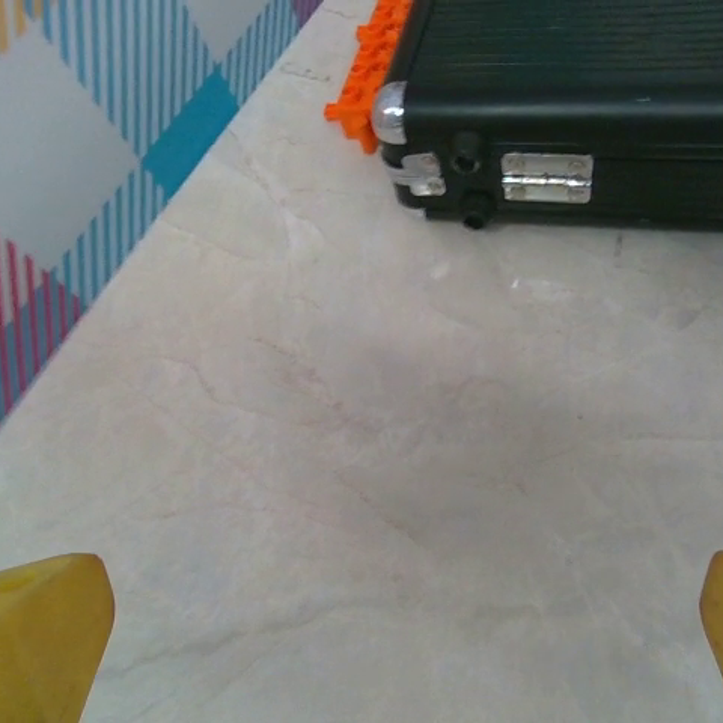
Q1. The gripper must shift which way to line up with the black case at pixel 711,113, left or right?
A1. Right

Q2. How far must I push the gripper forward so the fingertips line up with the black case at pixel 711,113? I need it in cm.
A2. 13.0 cm

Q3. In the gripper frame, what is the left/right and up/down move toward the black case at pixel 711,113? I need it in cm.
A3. 9.7 cm right, then 6.2 cm up

